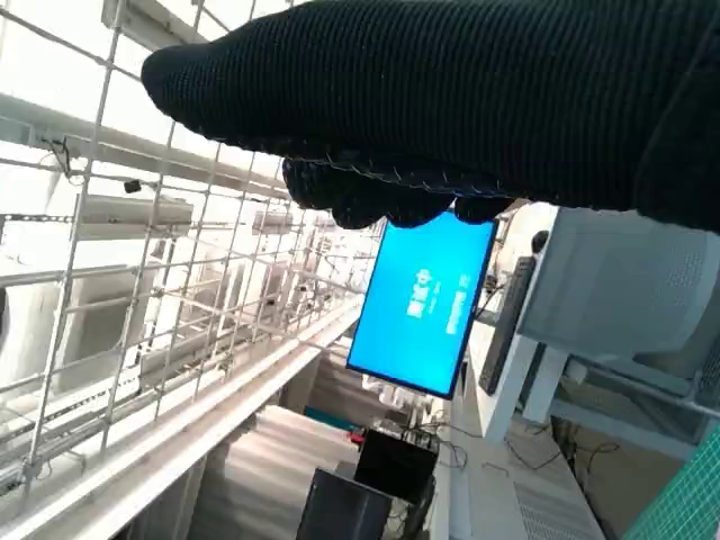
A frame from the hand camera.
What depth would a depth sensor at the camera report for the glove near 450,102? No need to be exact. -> 6 cm
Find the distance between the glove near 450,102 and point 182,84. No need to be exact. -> 5 cm
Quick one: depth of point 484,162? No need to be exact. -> 6 cm
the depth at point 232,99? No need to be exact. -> 7 cm
